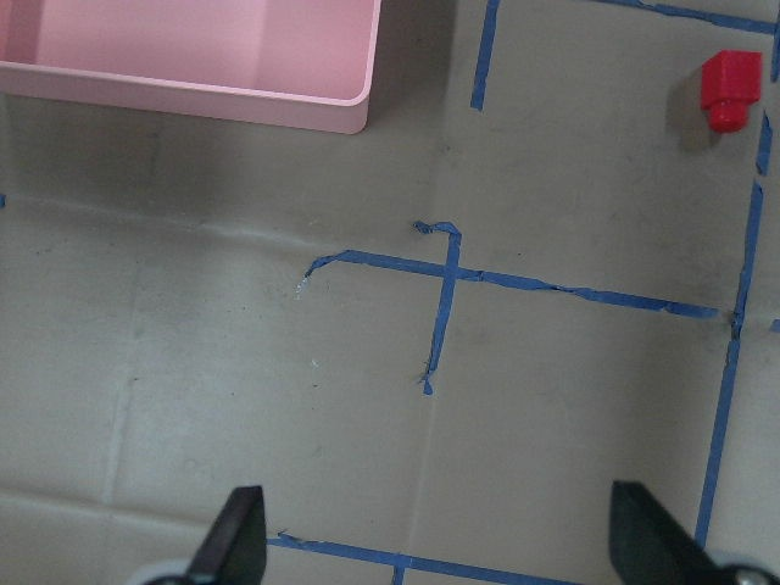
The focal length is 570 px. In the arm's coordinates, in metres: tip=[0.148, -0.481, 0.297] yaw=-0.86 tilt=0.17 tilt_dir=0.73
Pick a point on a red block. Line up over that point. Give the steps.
Red block: at (729, 88)
Where the gripper would land: (410, 386)
Gap right in the image ≈ 0.245 m
Gap up in the image ≈ 0.225 m
Image right, in the arm's axes = (cos(yaw), sin(yaw)) = (cos(-0.86), sin(-0.86)) = (0.652, -0.758)
Image up, in the arm's axes = (-sin(yaw), cos(yaw)) = (0.758, 0.652)
Move = gap right · image right + gap up · image up = 0.245 · (0.652, -0.758) + 0.225 · (0.758, 0.652) = (0.330, -0.039) m
Goal = tip + move = (0.148, -0.481) + (0.330, -0.039) = (0.478, -0.520) m
Length of the move = √(0.330² + (-0.039)²) = 0.332 m
Lined up already (within 0.02 m)? 0.332 ≥ 0.02, so no
